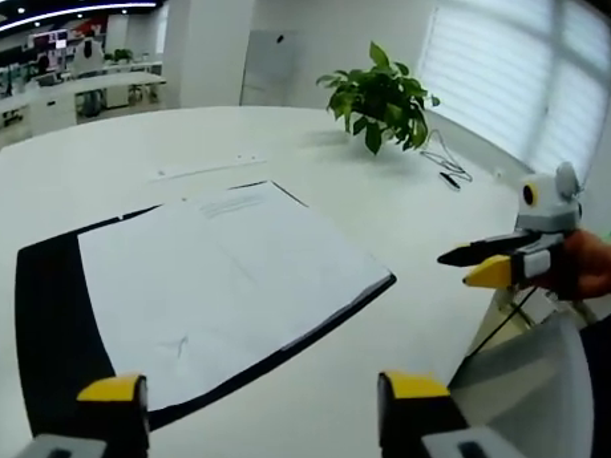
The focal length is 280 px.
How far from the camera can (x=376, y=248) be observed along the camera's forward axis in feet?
1.52

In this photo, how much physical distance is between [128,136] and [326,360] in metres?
0.78

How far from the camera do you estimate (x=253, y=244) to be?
381mm

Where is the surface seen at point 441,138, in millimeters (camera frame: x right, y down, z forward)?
(1220, -800, 2180)

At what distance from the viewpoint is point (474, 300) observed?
1.371 feet

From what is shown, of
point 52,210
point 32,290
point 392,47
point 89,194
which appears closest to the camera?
point 32,290

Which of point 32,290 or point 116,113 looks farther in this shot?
point 116,113

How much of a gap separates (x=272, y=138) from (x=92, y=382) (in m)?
0.79

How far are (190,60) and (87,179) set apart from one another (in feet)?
8.15

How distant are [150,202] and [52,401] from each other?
352mm

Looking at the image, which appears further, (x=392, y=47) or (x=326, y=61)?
(x=326, y=61)

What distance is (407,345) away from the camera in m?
0.31

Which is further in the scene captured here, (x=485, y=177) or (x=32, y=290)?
(x=485, y=177)

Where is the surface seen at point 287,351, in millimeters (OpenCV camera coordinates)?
(-16, 126, 270)

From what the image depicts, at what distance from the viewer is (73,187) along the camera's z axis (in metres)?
0.40

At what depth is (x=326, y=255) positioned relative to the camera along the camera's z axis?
39.9 cm

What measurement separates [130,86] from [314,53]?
11.110ft

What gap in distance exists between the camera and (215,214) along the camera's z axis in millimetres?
417

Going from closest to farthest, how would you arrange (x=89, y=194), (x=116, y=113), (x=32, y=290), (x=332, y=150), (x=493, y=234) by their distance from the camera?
(x=32, y=290) < (x=89, y=194) < (x=493, y=234) < (x=332, y=150) < (x=116, y=113)

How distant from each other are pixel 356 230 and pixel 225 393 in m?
0.36

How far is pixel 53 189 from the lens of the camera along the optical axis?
1.269 feet

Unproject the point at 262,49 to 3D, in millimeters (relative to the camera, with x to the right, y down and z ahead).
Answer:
(-454, -2300, 3020)

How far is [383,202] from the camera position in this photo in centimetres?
63.0
